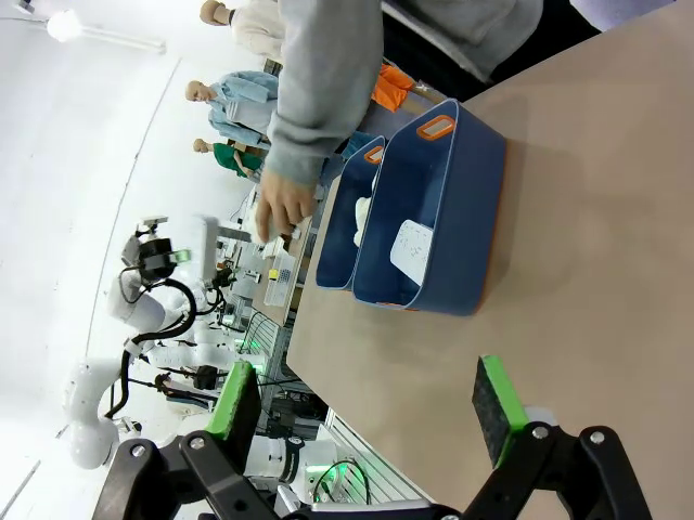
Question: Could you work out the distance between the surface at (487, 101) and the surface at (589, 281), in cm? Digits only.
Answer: 35.6

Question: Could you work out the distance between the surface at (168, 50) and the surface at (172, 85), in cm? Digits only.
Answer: 51.0

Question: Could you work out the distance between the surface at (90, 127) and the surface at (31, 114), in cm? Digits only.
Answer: 87.5

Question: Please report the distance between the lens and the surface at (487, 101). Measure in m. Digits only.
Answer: 0.553

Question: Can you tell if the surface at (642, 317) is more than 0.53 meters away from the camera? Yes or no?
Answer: no

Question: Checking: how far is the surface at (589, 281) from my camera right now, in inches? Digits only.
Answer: 12.8

